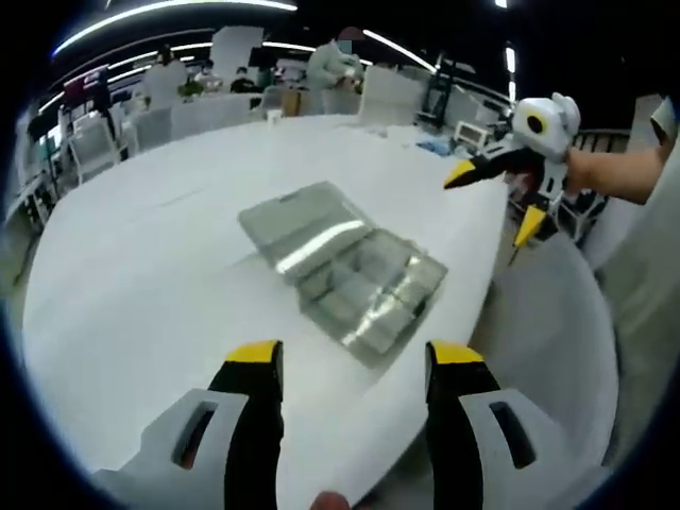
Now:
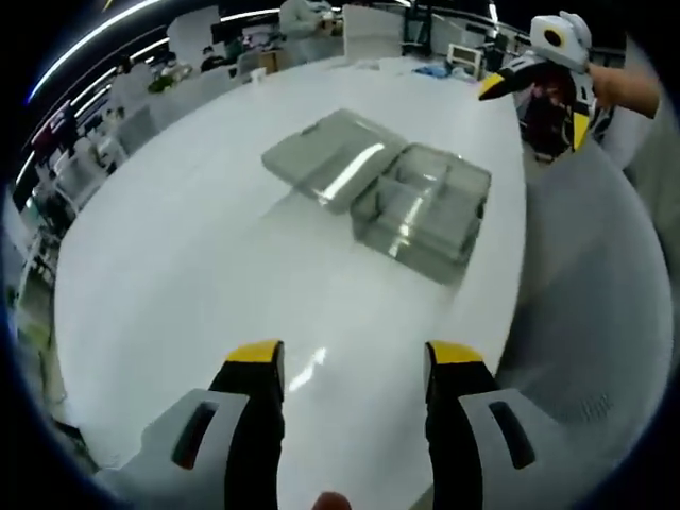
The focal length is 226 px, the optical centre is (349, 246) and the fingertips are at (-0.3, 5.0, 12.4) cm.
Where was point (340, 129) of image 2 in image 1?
[316, 202]
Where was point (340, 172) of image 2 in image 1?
[301, 246]
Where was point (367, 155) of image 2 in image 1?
[331, 234]
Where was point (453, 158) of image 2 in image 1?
[414, 250]
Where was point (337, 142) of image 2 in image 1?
[309, 215]
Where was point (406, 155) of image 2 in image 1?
[368, 240]
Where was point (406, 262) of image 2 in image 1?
[341, 343]
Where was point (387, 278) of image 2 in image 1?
[320, 355]
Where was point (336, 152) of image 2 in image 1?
[305, 224]
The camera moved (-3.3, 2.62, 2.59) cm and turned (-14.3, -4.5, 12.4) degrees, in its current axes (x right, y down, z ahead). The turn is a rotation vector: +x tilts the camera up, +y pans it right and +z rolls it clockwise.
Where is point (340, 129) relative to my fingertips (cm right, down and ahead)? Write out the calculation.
In image 1: (316, 202)
Lens distortion: small
Without the rotation = (316, 202) rotated by (14.3, 4.5, -12.4) degrees = (316, 147)
Disparity in x = 316 - 340 = -24 px
Pixels from centre = 316 - 349 = -33 px
Depth = (focal length * move right - pixels from centre * move ahead) / disparity = (226 * (-3.3) - (-33) * 2.59) / (-24) = (-745.8 - (-85.47)) / (-24) = -660.33 / (-24) = 27.5 cm
Right of the camera ≈ -1.3 cm
Down from the camera ≈ -15.8 cm
From the fingertips = (right, down, depth) - fingertips = (-1.3, -15.8, 27.5) - (-0.3, 5.0, 12.4) = (-1.0, -20.8, 15.1) cm
If I closed now, would that point be between the fingertips? no
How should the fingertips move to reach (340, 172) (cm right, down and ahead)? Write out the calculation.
In image 1: (301, 246)
Lens distortion: small
Without the rotation = (301, 246) rotated by (14.3, 4.5, -12.4) degrees = (313, 198)
Disparity in x = 313 - 340 = -27 px
Pixels from centre = 313 - 349 = -36 px
Depth = (focal length * move right - pixels from centre * move ahead) / disparity = (226 * (-3.3) - (-36) * 2.59) / (-27) = (-745.8 - (-93.24)) / (-27) = -652.56 / (-27) = 24.2 cm
Right of the camera ≈ -1.0 cm
Down from the camera ≈ -8.2 cm
From the fingertips = (right, down, depth) - fingertips = (-1.0, -8.2, 24.2) - (-0.3, 5.0, 12.4) = (-0.7, -13.2, 11.8) cm
If I closed now, would that point be between the fingertips? no
